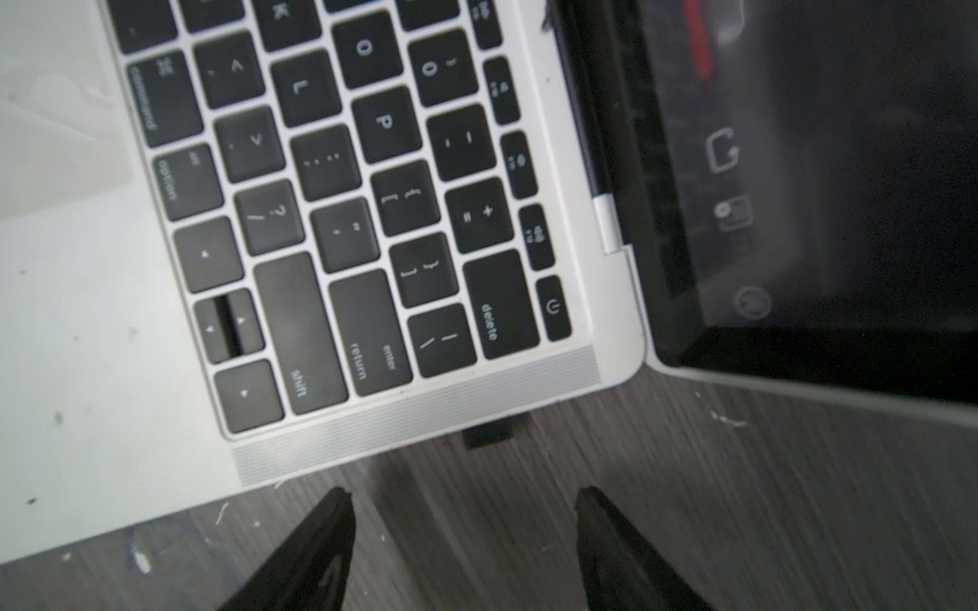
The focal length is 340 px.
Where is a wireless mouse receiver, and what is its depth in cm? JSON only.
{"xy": [490, 431], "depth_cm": 10.2}
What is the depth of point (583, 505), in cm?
8.9
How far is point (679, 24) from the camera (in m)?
0.067
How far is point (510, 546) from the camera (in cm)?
10.8
